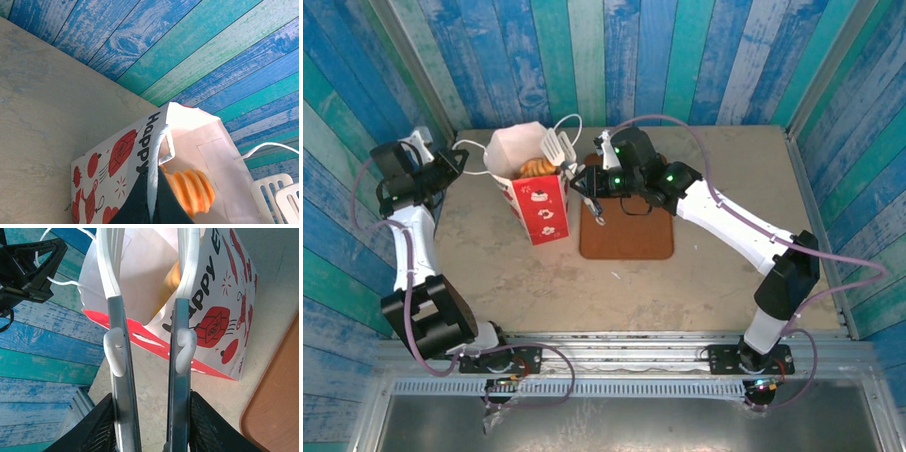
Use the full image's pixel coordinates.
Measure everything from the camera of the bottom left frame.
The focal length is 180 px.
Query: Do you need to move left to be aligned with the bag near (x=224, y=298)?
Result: No.
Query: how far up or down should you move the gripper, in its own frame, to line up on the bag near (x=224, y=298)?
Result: Up 1.2 cm.
